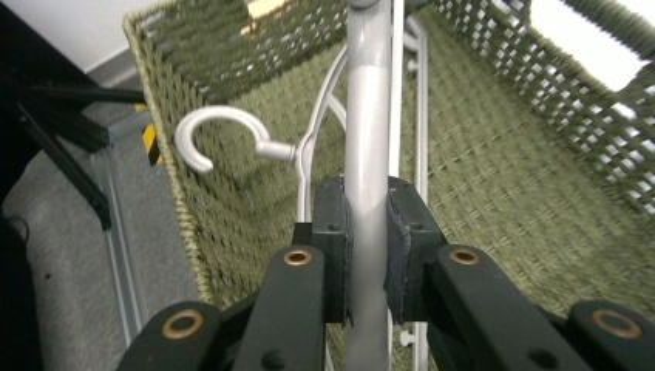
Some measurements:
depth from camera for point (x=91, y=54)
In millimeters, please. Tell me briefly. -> Depth: 1188 mm.
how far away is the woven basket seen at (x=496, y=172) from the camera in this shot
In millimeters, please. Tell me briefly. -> The camera is 265 mm from the woven basket seen at (x=496, y=172).
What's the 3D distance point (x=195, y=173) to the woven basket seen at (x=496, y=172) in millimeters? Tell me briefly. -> Estimated: 226 mm.
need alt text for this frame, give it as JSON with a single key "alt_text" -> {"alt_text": "Black gripper fingers pinching a light grey bar above a green woven basket, with a hanger hook visible to the left."}
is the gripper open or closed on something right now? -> closed on a grey bar
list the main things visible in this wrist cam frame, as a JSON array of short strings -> ["black gripper fingers", "light grey plastic hangers", "green woven basket", "grey carpet", "black and yellow striped tape"]
